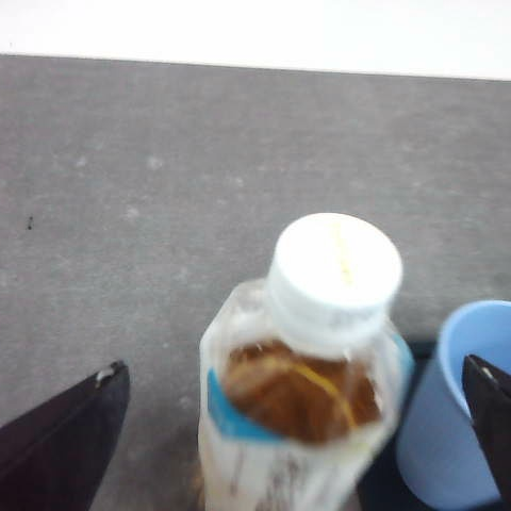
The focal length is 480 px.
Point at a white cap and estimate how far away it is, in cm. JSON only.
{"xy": [335, 269], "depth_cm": 11.3}
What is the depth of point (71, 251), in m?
0.373
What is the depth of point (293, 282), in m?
0.110
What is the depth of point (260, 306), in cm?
12.0
